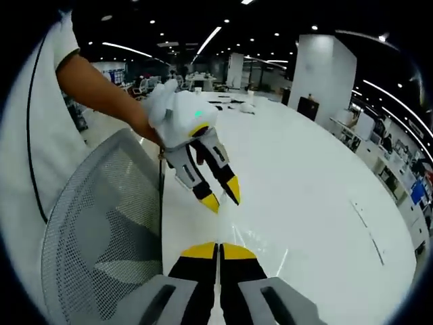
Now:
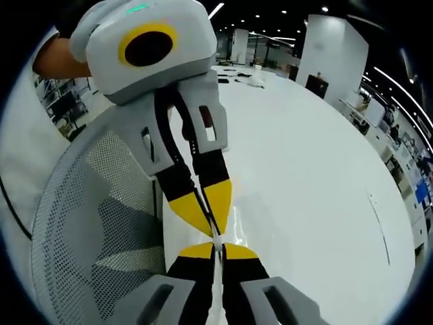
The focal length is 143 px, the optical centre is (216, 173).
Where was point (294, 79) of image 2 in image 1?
[286, 103]
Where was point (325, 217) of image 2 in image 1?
[307, 226]
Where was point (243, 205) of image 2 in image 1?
[230, 216]
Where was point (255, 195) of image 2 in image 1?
[240, 208]
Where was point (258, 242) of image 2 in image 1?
[243, 246]
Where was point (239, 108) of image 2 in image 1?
[230, 135]
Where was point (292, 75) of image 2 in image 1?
[285, 98]
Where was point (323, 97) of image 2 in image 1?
[314, 118]
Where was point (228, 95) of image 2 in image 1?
[223, 122]
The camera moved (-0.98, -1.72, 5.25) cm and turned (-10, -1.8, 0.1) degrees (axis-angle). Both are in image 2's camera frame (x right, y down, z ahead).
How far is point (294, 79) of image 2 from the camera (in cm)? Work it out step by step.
In image 1: (286, 103)
Lens distortion: too large to triangulate
Depth by eye ~ 219.1 cm
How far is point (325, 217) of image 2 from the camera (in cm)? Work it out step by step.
In image 1: (307, 226)
Lens distortion: too large to triangulate
Depth by eye ~ 22.8 cm
